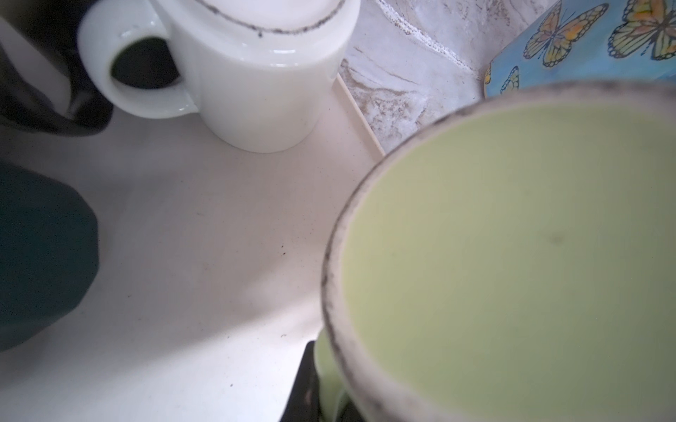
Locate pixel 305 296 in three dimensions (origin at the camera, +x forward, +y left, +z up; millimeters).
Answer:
(147, 18, -45)

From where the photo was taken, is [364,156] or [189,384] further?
[364,156]

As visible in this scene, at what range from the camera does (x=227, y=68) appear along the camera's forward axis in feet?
0.266

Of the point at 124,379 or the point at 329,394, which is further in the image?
the point at 124,379

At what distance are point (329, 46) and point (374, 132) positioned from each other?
10.1 centimetres

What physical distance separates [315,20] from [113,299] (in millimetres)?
149

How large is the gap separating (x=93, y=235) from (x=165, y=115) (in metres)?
0.065

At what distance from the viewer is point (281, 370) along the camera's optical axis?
0.139 meters

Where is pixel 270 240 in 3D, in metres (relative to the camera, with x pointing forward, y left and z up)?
(0.145, 0.039, -0.012)

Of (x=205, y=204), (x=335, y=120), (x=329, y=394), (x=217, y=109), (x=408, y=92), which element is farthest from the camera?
(x=408, y=92)

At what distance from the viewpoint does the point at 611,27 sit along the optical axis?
0.139 metres

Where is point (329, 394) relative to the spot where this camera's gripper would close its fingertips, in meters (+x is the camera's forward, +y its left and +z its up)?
(-0.033, 0.001, 0.008)

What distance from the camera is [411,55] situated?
198mm

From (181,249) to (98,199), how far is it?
0.046 m

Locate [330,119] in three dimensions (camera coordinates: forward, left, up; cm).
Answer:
(16.7, 0.2, 6.7)

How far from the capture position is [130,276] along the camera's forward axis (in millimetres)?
121

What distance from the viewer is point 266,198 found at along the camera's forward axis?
147mm

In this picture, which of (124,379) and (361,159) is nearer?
(124,379)

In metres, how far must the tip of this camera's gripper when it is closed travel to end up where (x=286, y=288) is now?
0.059

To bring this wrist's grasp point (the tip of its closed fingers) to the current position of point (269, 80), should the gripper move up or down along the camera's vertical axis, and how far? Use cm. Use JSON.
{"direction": "up", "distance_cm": 9.8}

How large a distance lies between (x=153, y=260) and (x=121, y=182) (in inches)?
1.64

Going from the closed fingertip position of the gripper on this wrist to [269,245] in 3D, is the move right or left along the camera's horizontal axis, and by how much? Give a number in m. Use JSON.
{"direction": "left", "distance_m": 0.040}

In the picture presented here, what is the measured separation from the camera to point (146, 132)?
0.428ft

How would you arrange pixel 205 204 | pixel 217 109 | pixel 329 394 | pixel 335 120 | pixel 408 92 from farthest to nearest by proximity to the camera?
pixel 408 92 > pixel 335 120 > pixel 205 204 > pixel 217 109 > pixel 329 394

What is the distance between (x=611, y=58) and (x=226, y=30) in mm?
216

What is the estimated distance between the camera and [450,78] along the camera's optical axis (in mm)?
209

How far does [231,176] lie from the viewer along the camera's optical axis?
142 millimetres
